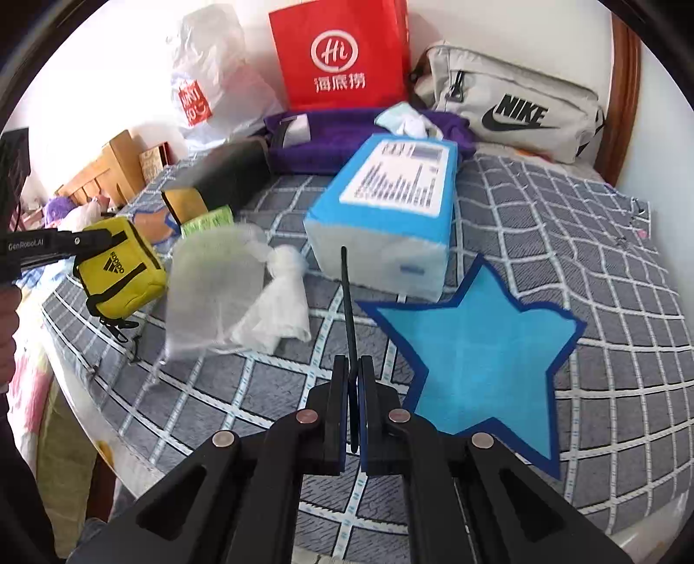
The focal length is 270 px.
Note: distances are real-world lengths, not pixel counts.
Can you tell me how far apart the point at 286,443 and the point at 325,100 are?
52.6 centimetres

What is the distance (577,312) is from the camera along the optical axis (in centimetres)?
14.7

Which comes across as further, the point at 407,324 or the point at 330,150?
the point at 330,150

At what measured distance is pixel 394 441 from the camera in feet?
0.22

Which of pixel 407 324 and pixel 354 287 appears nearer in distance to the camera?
pixel 407 324

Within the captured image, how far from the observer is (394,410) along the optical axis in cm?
7.7

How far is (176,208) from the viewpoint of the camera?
246mm

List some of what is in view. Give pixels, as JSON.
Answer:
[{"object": "thin black strip", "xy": [347, 304]}]

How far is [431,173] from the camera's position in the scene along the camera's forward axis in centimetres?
17.6

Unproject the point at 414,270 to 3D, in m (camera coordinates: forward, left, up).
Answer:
(0.159, -0.037, 0.015)

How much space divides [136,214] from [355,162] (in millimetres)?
399

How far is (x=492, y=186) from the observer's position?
25.8 cm

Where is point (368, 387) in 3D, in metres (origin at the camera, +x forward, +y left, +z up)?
(0.088, -0.005, -0.032)

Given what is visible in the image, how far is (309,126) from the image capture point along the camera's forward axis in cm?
41.7

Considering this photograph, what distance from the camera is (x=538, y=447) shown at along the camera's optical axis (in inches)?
4.11

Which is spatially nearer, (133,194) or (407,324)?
(407,324)

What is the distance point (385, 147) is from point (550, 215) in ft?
0.64

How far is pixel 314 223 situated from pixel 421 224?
0.208 ft
